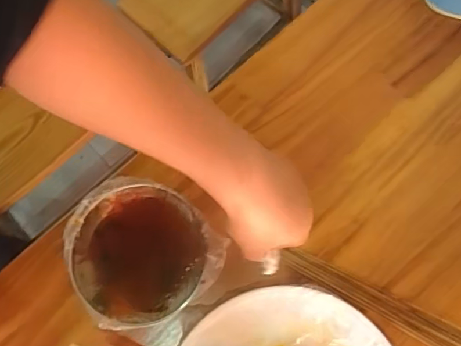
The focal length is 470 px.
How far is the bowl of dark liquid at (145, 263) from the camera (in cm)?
49.8
